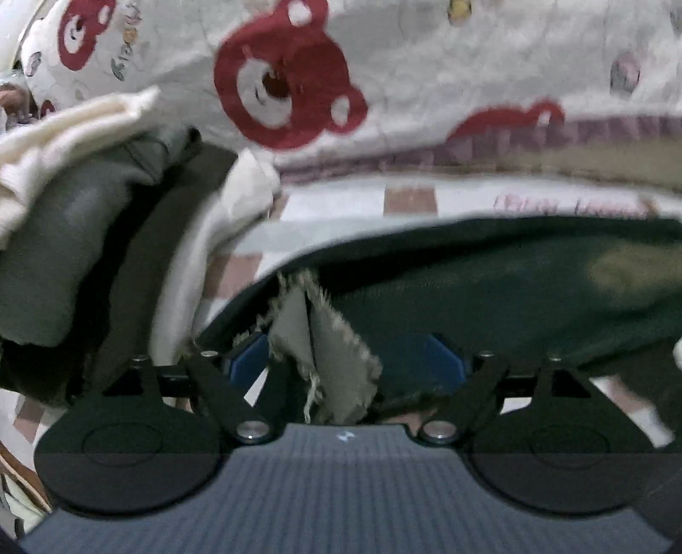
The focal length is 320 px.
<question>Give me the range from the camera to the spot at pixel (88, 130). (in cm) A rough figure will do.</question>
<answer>Estimated at 13cm.</answer>
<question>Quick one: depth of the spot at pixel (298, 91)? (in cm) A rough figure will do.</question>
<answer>About 42cm from the camera.</answer>
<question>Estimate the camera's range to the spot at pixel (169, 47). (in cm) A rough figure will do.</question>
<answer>That's 40cm.</answer>
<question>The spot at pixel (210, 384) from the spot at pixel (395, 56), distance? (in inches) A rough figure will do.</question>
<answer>Just about 17in.</answer>
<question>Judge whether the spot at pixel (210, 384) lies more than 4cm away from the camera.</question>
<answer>yep</answer>
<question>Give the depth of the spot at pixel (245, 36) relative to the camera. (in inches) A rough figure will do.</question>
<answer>Close to 15in.</answer>
